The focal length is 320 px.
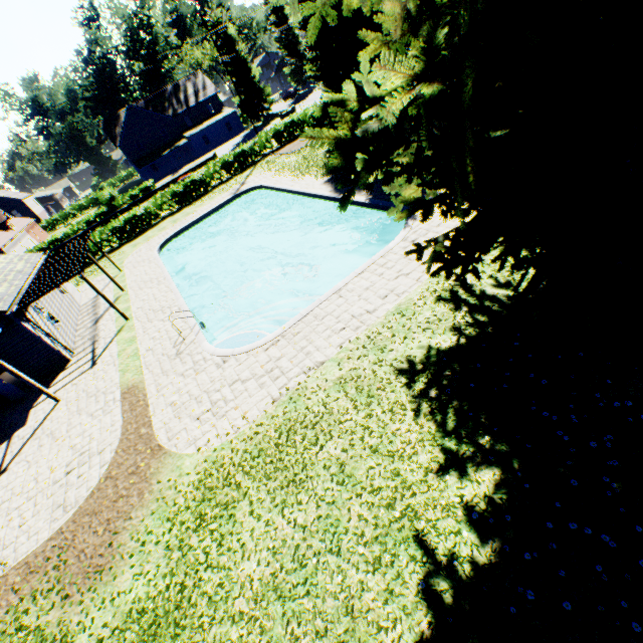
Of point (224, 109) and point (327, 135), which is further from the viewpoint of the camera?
point (224, 109)

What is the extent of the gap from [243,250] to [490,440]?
894 inches

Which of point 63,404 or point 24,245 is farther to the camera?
point 24,245

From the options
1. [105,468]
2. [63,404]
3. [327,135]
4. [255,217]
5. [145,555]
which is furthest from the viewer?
[255,217]

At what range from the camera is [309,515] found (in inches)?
246

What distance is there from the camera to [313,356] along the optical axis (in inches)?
371

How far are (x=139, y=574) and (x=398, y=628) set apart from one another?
5390 millimetres

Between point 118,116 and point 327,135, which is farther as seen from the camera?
point 118,116

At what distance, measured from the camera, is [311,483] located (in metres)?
6.58

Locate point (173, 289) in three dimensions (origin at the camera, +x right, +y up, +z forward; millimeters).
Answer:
(-7966, 1701, 17281)

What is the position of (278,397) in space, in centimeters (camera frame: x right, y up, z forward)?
(-117, -207, 879)

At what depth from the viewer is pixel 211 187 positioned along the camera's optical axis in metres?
33.0

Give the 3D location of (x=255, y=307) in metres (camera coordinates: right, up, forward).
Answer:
(-3.52, 0.73, 17.19)

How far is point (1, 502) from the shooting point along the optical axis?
1019 cm

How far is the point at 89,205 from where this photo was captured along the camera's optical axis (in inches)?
2608

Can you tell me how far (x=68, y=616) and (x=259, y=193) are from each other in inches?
1043

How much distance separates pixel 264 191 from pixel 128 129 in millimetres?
46939

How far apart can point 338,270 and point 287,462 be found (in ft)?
35.9

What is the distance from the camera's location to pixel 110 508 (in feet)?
27.3

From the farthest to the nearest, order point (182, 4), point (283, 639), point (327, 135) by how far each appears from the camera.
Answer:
point (182, 4), point (283, 639), point (327, 135)

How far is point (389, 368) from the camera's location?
8.05 meters

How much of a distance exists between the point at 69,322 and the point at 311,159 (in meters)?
20.3

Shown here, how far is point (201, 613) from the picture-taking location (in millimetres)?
5684
